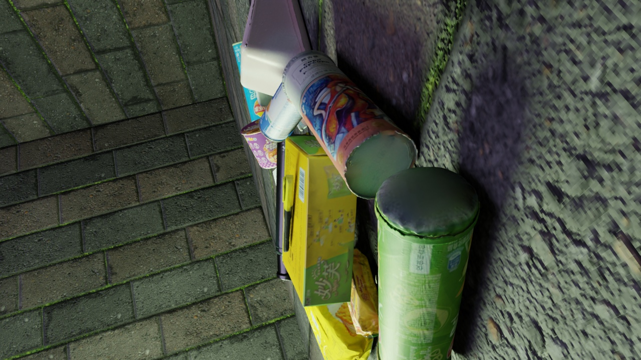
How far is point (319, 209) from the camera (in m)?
0.623
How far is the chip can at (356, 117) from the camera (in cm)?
47.4
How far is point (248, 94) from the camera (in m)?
1.092
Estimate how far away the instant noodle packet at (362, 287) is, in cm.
68.8
